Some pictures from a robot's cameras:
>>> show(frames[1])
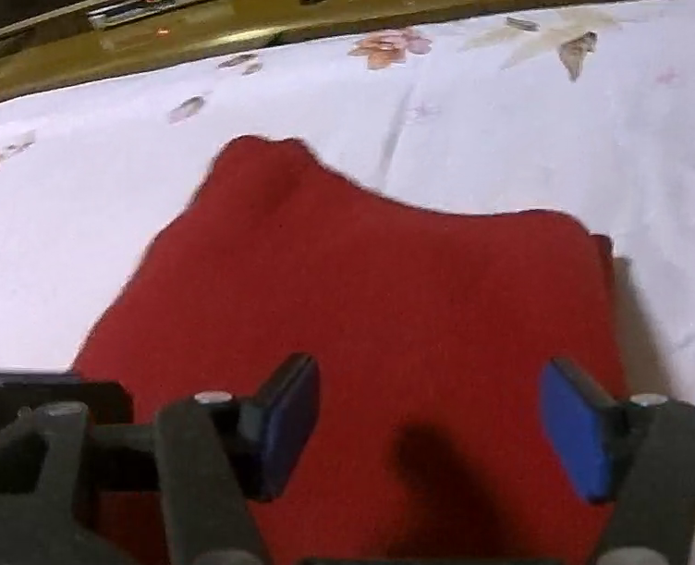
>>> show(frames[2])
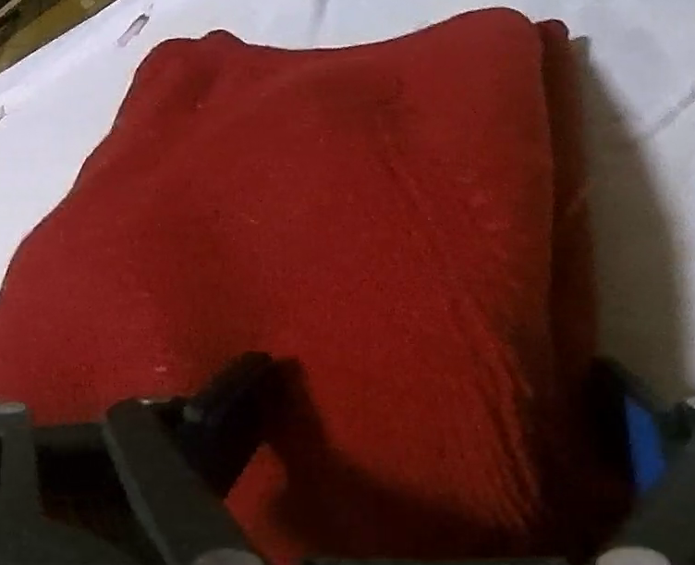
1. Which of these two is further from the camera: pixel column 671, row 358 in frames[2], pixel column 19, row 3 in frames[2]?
pixel column 19, row 3 in frames[2]
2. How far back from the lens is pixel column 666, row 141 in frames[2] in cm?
18.3
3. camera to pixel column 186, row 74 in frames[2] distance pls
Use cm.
25.9
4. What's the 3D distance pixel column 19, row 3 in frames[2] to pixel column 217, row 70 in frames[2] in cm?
112.5
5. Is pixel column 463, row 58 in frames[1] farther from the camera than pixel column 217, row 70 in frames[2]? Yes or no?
yes
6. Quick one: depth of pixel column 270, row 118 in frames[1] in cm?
49.1
